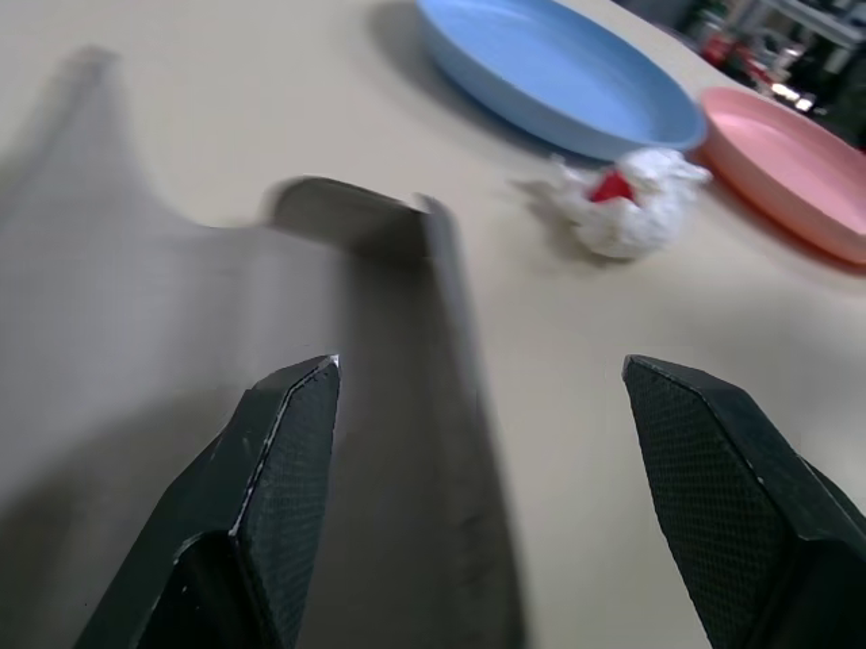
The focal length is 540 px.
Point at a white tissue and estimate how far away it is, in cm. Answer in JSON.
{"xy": [617, 229], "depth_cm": 22.0}
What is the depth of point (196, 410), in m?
0.12
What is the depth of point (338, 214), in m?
0.18
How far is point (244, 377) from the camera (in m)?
0.13
